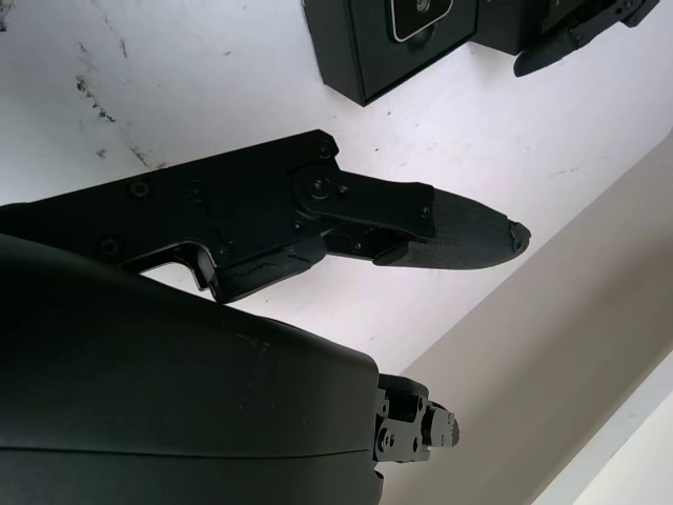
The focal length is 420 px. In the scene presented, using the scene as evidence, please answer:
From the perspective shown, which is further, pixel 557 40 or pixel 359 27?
pixel 557 40

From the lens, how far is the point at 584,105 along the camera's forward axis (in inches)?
18.06

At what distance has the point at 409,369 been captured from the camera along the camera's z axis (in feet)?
2.043

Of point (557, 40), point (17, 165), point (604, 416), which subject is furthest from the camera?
point (604, 416)

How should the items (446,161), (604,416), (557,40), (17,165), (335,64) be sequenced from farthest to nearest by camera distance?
(604,416) > (446,161) > (557,40) > (335,64) > (17,165)

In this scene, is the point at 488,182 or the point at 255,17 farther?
the point at 488,182

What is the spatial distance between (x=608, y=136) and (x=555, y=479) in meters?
0.448

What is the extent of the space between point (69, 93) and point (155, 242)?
137 millimetres

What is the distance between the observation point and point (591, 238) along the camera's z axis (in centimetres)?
64.9

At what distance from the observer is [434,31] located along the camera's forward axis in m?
0.211

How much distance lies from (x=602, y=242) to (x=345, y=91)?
0.592 meters

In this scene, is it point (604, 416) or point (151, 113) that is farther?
point (604, 416)

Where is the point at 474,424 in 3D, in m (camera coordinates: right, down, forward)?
(0.188, 0.248, 0.597)

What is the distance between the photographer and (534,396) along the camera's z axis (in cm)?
59.4

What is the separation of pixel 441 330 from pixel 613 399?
252 mm

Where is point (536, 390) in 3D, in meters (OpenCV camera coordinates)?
(0.278, 0.199, 0.595)

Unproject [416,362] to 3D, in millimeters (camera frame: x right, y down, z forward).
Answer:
(108, 164, 621)

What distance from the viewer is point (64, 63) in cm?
16.0

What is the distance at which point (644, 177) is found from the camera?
66.9cm

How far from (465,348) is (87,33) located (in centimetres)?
58.5

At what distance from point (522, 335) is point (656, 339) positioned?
0.605 feet

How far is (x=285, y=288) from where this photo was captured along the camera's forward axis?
329 millimetres

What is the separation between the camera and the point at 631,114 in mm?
556
